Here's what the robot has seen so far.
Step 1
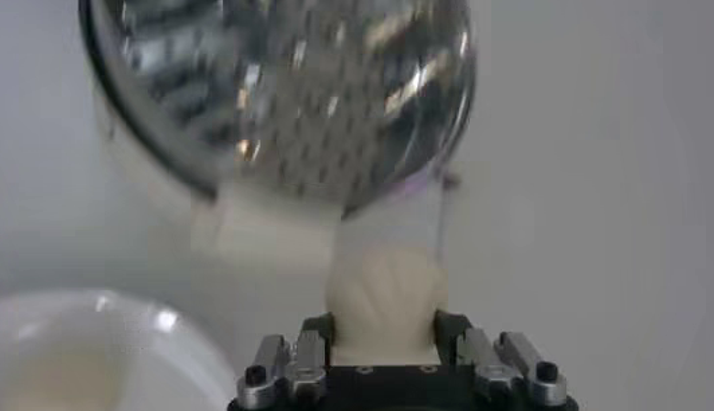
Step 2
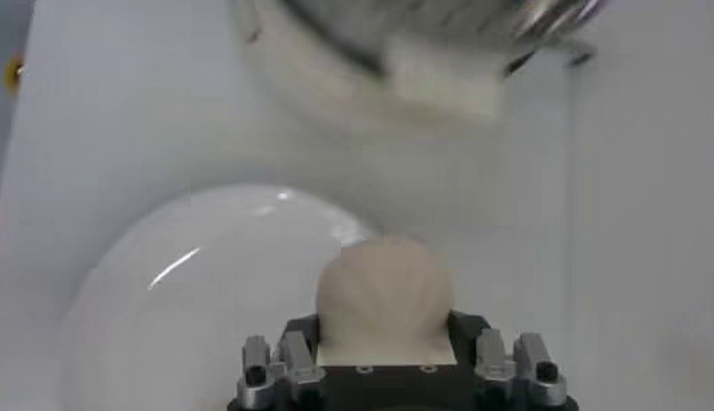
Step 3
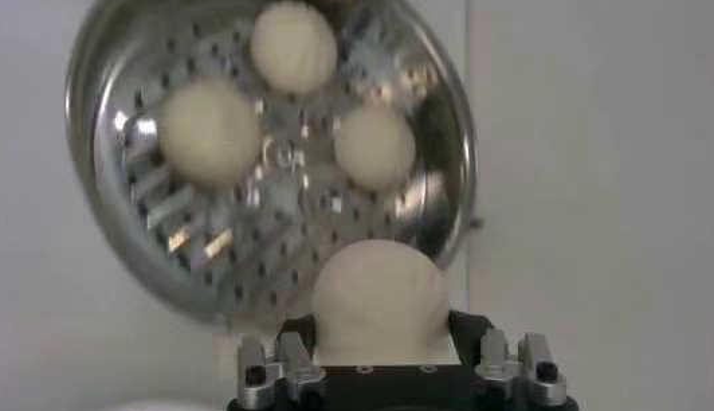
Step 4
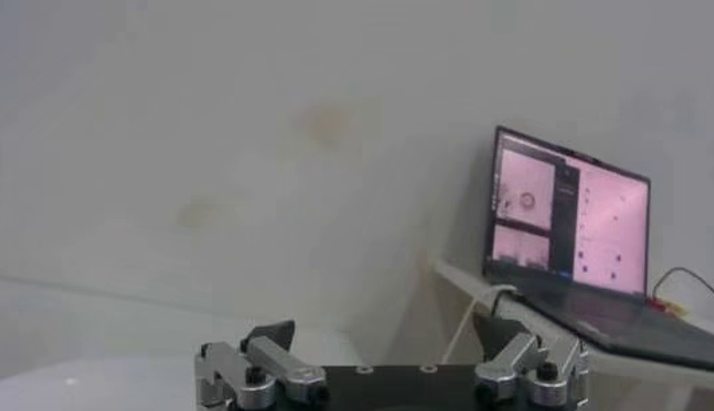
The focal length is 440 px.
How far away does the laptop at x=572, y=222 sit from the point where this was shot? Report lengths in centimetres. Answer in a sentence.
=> The range from the camera to the laptop at x=572, y=222 is 76.9 centimetres.
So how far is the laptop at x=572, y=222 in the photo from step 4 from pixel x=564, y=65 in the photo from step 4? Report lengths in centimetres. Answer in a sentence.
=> A straight line from the laptop at x=572, y=222 in the photo from step 4 to pixel x=564, y=65 in the photo from step 4 would be 29.3 centimetres long.
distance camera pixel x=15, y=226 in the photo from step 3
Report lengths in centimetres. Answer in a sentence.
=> The z-distance from the camera to pixel x=15, y=226 in the photo from step 3 is 41.6 centimetres.
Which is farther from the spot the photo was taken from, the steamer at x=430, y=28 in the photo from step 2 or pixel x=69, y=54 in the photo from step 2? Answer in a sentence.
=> Of the steamer at x=430, y=28 in the photo from step 2 and pixel x=69, y=54 in the photo from step 2, the more remote from the camera is pixel x=69, y=54 in the photo from step 2.
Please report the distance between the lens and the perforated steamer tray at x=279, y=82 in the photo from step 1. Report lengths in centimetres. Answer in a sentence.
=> The camera sees the perforated steamer tray at x=279, y=82 in the photo from step 1 at a depth of 36.4 centimetres.
